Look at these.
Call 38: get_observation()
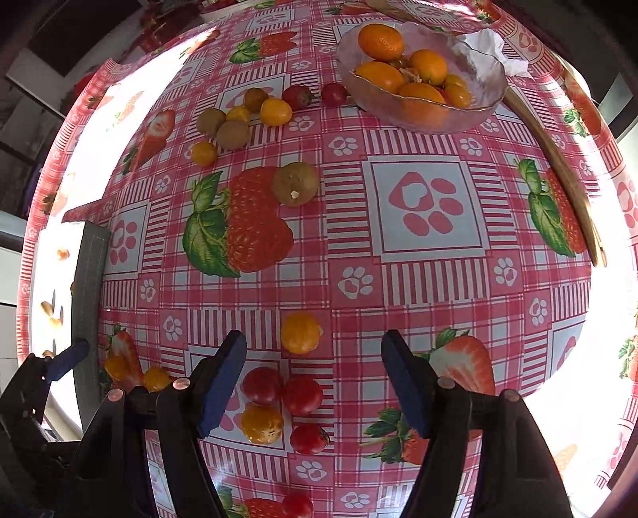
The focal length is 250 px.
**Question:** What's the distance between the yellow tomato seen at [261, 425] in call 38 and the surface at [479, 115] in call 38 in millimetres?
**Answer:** 216 mm

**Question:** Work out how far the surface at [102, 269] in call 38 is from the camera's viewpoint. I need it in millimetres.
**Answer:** 177 mm

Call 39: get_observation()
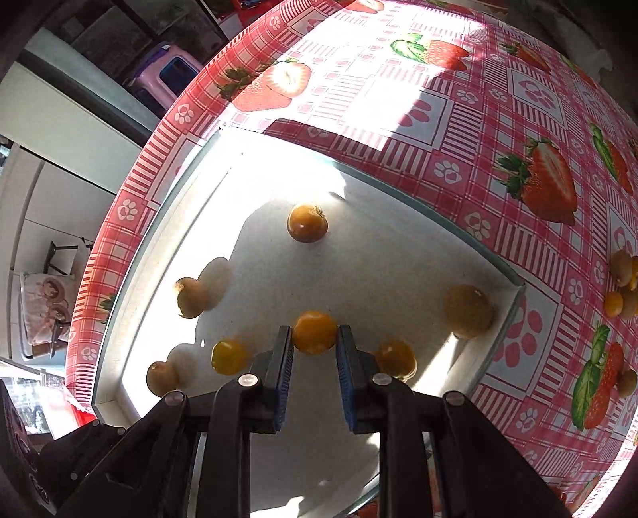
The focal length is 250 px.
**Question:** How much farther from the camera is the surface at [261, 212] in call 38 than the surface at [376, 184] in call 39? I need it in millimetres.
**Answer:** 43 mm

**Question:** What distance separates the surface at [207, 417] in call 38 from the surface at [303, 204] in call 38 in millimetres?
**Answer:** 127 mm

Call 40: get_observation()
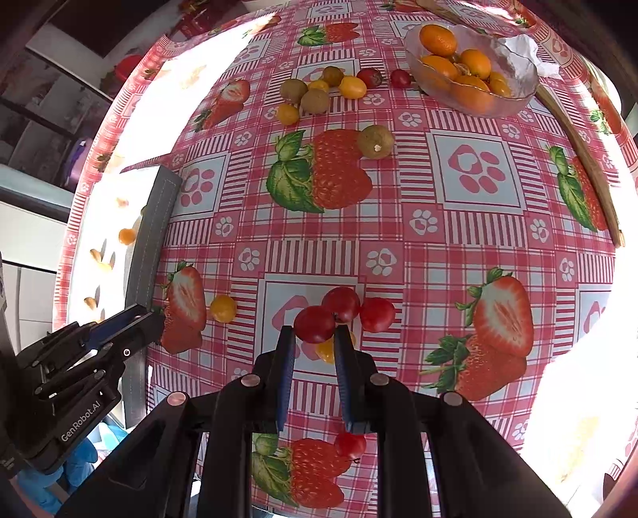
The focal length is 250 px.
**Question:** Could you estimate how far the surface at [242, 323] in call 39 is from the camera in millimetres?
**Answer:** 147 mm

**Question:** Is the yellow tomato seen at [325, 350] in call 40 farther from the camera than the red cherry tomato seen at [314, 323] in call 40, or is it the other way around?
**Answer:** the yellow tomato

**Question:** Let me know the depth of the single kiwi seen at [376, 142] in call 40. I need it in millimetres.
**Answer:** 146 mm

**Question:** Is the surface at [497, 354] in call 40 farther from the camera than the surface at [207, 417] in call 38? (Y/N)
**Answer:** Y

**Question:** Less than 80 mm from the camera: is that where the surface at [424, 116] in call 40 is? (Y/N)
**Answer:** N

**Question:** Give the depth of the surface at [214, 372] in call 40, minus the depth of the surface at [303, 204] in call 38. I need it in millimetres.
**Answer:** 30 mm

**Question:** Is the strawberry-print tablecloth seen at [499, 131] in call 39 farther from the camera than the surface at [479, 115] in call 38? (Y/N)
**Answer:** Y

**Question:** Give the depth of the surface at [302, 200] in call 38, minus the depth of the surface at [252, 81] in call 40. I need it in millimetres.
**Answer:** -90 mm

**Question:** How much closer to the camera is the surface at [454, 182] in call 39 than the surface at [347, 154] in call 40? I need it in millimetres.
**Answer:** 43 mm

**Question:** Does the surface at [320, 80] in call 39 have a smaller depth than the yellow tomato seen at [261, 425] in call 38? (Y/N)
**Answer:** N

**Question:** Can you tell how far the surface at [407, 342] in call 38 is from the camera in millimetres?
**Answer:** 125 mm

